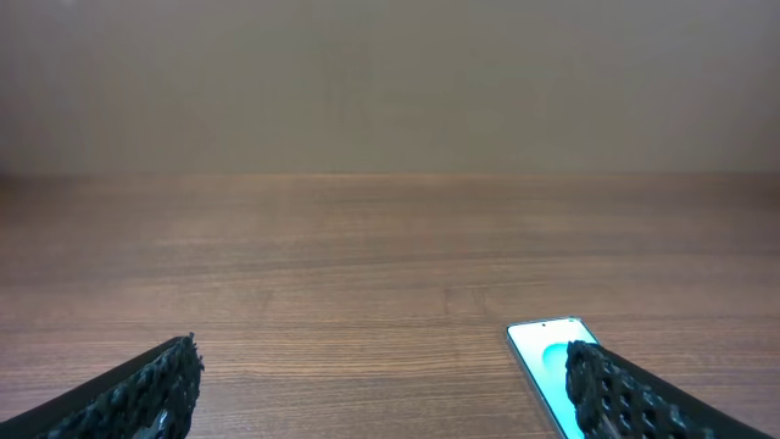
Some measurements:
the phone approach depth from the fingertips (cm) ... 17.7
